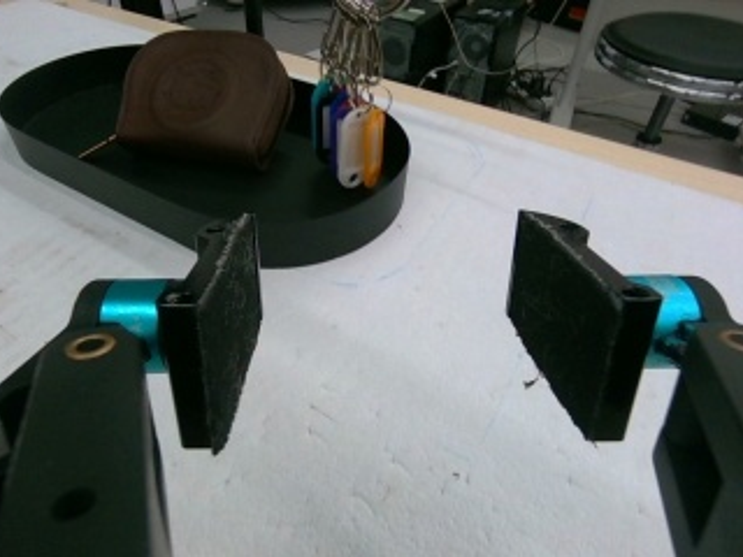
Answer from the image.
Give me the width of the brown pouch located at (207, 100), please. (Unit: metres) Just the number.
0.110
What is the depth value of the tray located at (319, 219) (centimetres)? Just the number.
24.6
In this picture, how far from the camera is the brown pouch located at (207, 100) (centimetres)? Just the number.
31.5
